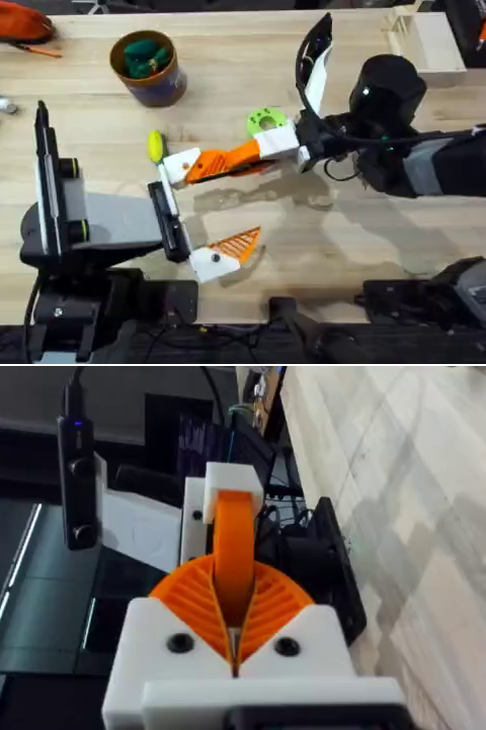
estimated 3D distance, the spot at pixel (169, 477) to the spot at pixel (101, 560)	3637 mm
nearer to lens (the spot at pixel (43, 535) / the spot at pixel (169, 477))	the spot at pixel (169, 477)
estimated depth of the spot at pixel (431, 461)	309 mm
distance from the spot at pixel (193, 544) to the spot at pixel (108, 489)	108 mm
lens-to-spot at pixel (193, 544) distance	285 mm
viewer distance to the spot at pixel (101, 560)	3718 mm
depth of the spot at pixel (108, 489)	330 mm
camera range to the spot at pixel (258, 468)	1005 mm
